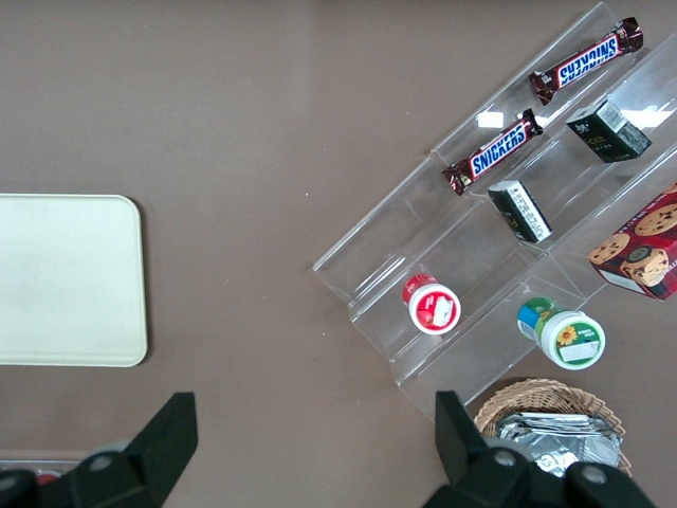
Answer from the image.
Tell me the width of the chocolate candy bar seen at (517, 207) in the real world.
3.8 centimeters
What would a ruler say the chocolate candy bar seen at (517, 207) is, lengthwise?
7.8 centimeters
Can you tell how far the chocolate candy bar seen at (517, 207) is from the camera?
43.9 centimeters
